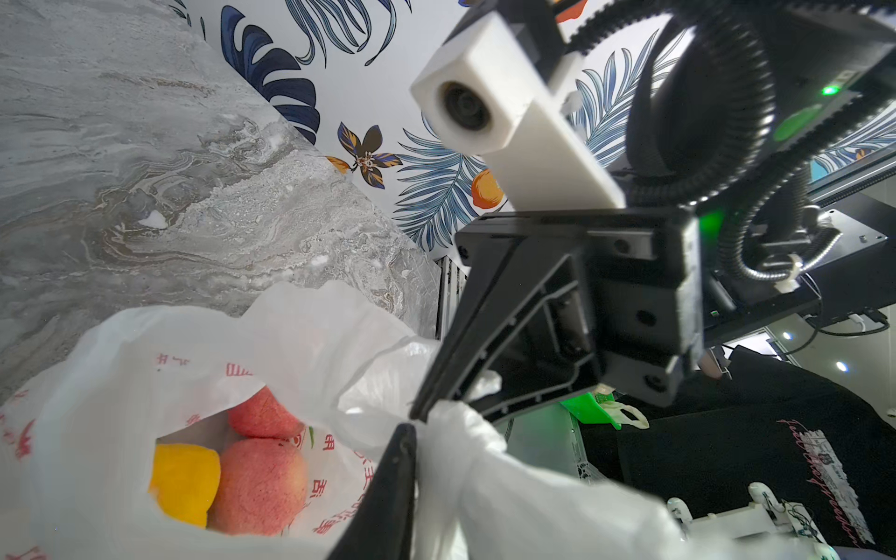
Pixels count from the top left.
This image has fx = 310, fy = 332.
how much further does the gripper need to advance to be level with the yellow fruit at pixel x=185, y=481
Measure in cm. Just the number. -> 7.1
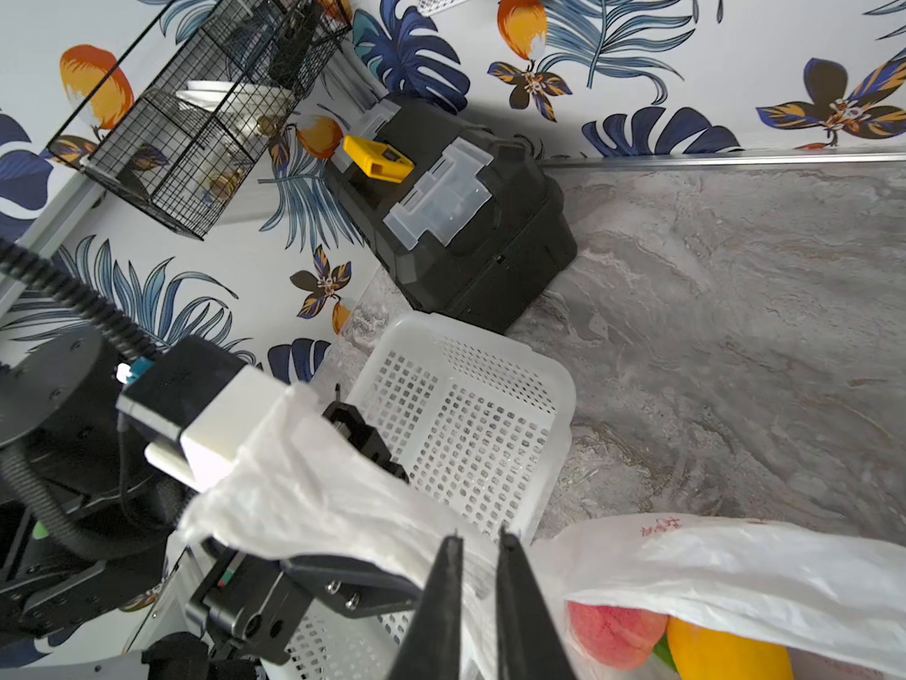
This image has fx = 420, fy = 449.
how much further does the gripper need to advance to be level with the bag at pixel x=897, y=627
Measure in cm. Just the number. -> 3.5
